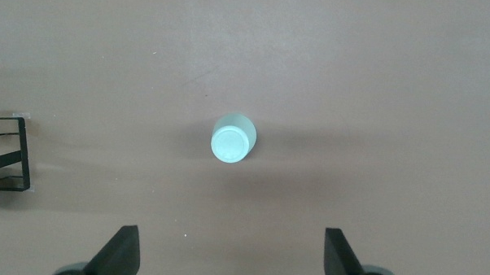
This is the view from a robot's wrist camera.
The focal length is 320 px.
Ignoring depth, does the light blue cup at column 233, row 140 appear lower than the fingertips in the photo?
No.
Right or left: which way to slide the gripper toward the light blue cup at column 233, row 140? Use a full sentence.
Aligning the TCP with the light blue cup at column 233, row 140 requires a shift to the left.
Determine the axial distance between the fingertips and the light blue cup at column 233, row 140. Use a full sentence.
Moving straight along its axis, the tool tip reaches the level of the light blue cup at column 233, row 140 after 29.6 cm.
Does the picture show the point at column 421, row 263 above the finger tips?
No.
